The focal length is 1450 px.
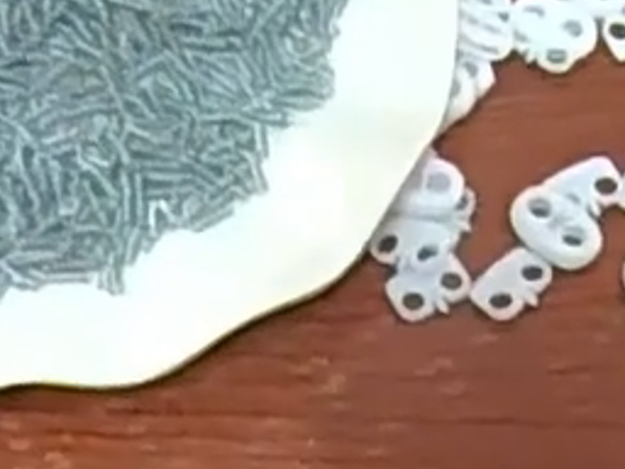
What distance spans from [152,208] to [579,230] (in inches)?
3.89

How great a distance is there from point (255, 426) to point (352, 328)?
0.031 m

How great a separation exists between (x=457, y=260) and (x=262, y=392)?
5.4 centimetres

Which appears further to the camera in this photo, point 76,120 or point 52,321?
point 76,120

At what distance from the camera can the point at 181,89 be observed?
0.352 metres

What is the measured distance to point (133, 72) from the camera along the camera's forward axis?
0.353 m

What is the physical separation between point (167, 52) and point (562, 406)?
0.418 ft

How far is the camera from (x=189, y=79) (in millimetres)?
353

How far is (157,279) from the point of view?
1.068ft

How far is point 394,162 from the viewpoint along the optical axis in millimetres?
332

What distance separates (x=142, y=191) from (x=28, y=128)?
0.112ft

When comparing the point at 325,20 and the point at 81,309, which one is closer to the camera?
the point at 81,309

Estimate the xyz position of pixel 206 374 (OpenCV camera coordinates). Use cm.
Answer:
(-2.4, 3.1, 32.6)

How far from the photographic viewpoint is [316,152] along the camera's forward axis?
1.116 ft

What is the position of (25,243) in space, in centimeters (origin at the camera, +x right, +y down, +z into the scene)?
(-6.5, 0.2, 32.9)

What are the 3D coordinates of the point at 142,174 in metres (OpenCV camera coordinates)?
(-0.040, -0.014, 0.341)

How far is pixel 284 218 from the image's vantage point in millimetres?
333

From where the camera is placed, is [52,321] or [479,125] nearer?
[52,321]

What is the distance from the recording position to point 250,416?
0.324m

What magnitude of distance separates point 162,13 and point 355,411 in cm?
11.1

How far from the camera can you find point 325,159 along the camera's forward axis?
0.339 metres
